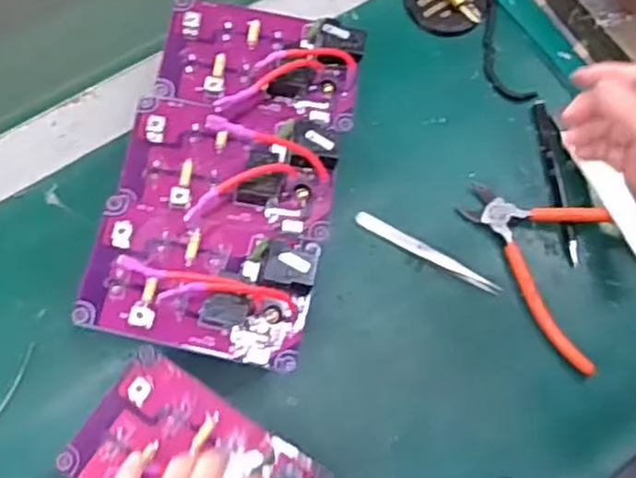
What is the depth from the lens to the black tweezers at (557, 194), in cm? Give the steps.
Edges: (541, 102), (577, 266)
Real size across the line of sight ≈ 13.0 cm
Size in the image = sqrt((577 - 541)^2 + (266 - 102)^2) = 168 px
Focal length ≈ 730 px
Depth = focal length * real size / size in the image = 730 * 13.0 / 168 = 56.5 cm
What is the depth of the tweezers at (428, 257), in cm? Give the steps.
Edges: (355, 216), (499, 291)
Real size across the line of sight ≈ 12.0 cm
Size in the image = sqrt((499 - 355)^2 + (291 - 216)^2) = 162 px
Depth = focal length * real size / size in the image = 730 * 12.0 / 162 = 54.1 cm
